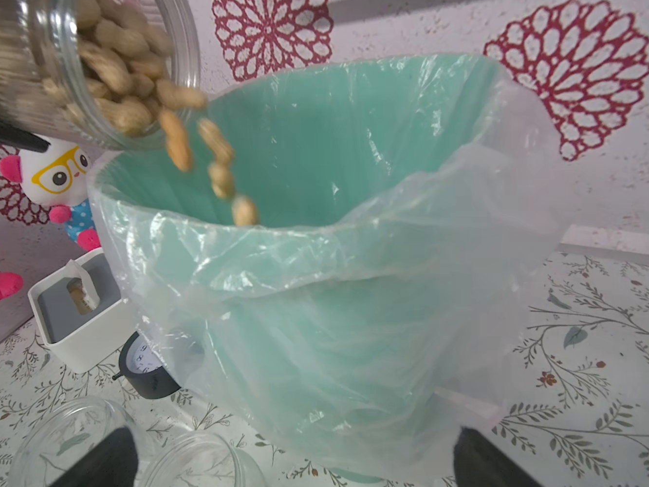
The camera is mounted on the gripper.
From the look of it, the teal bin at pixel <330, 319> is 12.4 cm from the camera.
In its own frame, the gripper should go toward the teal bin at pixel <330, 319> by 1.2 cm right and 1.5 cm up.
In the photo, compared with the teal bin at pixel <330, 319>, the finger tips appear lower.
